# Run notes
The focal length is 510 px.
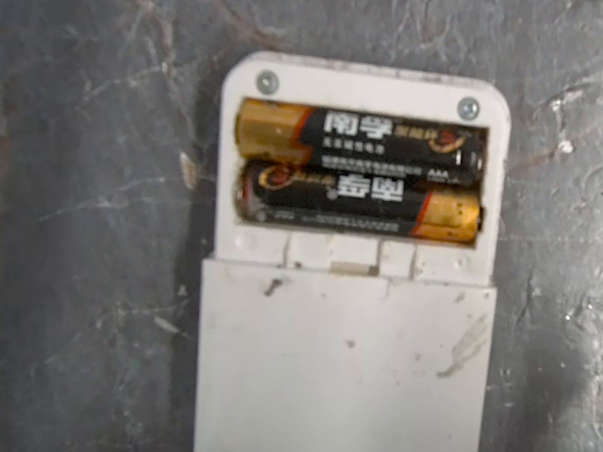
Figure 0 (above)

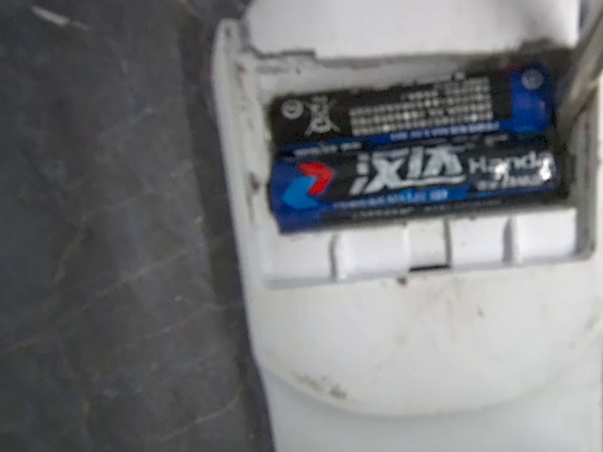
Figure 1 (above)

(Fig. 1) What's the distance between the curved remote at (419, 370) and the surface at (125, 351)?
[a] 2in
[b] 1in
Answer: a
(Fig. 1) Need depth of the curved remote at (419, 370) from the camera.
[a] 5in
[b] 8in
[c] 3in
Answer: c
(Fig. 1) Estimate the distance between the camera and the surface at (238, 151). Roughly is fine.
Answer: 3in
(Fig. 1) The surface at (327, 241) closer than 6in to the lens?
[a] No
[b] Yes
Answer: b
